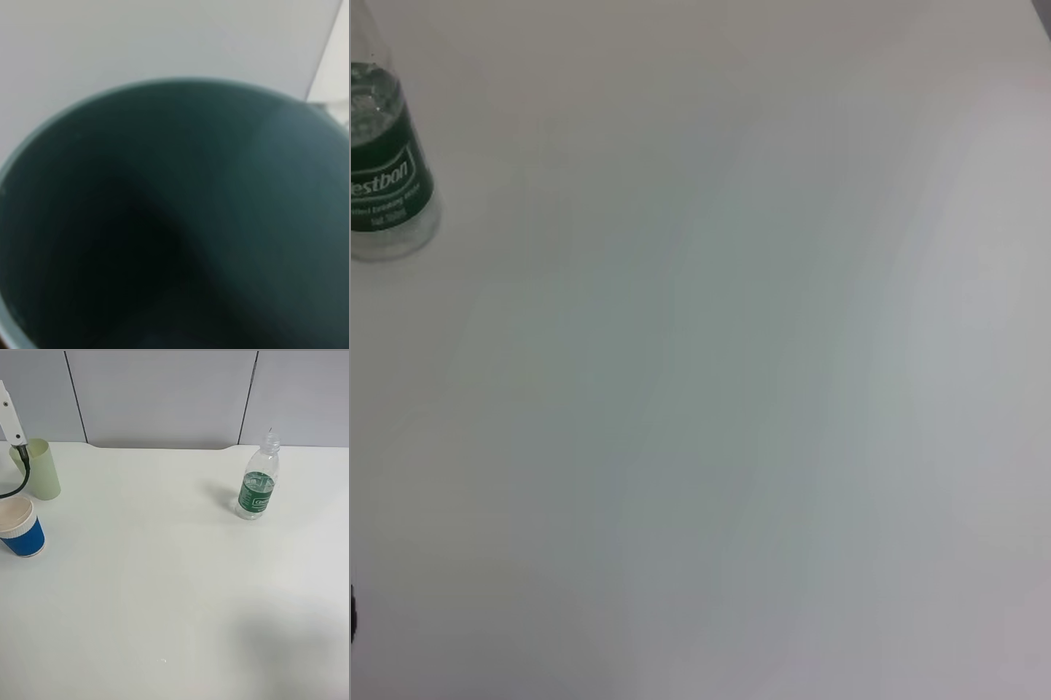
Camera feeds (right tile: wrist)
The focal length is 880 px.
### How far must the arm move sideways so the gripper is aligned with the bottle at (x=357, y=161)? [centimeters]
Probably 14.1 cm left.

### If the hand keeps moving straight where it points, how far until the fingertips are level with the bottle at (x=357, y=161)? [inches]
Roughly 10.4 in ahead of the tips.

